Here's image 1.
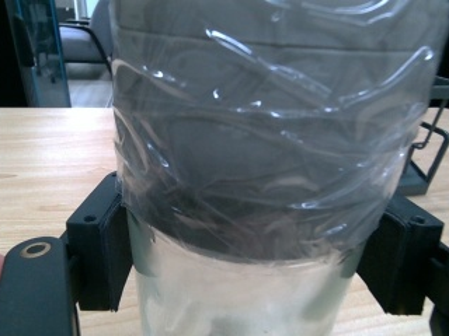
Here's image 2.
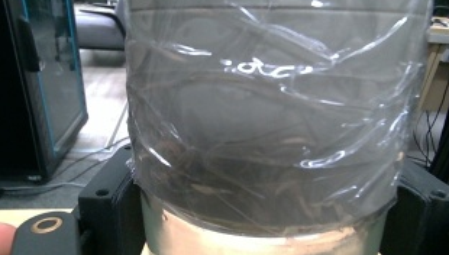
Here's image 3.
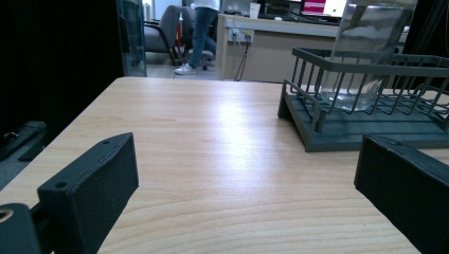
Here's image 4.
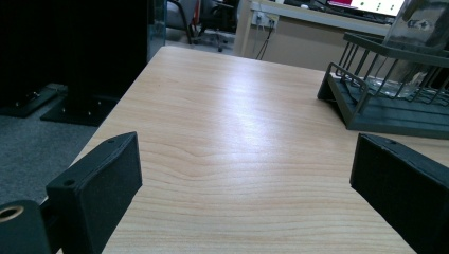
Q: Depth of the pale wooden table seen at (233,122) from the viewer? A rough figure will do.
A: It's 26 cm away.
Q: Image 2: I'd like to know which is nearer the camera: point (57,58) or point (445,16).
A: Looks like point (57,58).
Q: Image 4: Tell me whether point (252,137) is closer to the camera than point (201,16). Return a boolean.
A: True
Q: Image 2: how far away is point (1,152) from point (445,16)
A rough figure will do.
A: Around 237 cm.
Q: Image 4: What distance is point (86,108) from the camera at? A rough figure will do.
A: Roughly 133 cm.
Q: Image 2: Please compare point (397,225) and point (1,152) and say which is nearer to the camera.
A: Point (397,225) is in front.
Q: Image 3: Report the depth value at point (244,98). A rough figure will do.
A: Estimated at 41 cm.
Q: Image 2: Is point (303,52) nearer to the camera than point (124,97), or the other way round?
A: Point (303,52) is in front.
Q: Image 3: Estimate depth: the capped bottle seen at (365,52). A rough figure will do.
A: Its depth is about 24 cm.
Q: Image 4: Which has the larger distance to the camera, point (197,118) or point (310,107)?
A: Point (310,107) is the more distant one.
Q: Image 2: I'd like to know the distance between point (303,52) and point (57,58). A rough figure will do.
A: 157 cm
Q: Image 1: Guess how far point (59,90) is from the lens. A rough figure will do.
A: That's 161 cm.
